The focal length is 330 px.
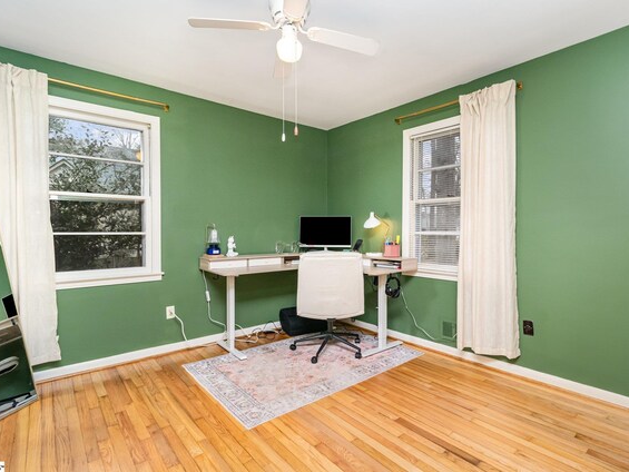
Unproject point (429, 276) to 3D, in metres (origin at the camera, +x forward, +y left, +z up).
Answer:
(3.25, -1.15, -0.41)

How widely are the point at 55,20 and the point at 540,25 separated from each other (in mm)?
3115

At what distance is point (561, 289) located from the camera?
237 centimetres

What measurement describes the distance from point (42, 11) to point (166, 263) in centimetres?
199

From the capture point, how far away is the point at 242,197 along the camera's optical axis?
12.1ft

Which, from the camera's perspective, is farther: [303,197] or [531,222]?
[303,197]

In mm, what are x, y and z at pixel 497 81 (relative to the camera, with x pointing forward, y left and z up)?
(2700, -1540, 1298)

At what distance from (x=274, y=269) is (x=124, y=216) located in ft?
4.74

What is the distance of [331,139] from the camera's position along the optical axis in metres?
4.41

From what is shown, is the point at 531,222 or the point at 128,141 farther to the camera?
the point at 128,141

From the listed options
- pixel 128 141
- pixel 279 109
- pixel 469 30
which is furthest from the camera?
pixel 279 109

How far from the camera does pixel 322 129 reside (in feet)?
14.5

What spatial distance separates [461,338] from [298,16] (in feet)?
8.95

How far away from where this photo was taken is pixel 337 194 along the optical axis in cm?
431

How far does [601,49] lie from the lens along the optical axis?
7.10ft

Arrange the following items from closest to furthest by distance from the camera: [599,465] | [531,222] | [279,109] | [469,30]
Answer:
[599,465], [469,30], [531,222], [279,109]

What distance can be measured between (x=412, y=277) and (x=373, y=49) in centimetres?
225

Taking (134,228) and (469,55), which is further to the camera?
(134,228)

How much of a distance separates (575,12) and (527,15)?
0.93ft

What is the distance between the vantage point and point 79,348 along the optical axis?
277 centimetres

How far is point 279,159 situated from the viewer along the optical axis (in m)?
3.99

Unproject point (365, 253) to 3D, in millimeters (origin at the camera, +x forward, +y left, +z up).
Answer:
(3908, -619, -207)

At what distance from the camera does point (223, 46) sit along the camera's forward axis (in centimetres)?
240
